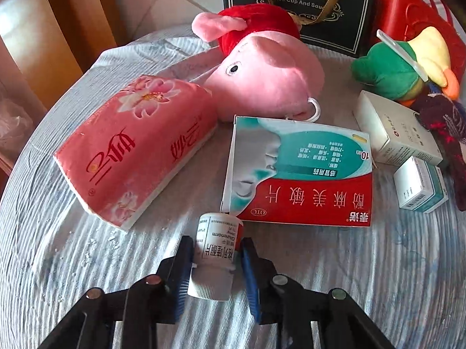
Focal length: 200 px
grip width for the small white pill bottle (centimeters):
2
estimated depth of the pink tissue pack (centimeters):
11
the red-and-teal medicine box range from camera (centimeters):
12
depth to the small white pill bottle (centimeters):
11
